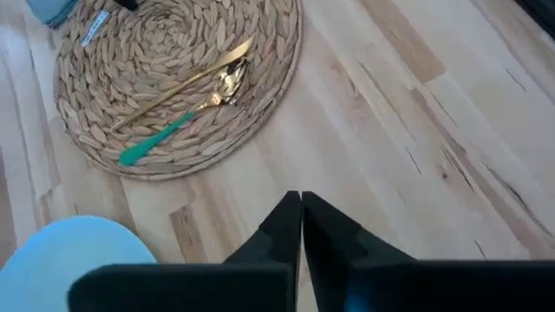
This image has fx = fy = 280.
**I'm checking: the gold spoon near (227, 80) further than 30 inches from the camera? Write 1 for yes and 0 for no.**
0

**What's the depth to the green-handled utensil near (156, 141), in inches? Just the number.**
13.6

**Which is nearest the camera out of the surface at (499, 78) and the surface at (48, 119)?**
surface at (499, 78)

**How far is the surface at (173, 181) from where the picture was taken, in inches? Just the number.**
13.4

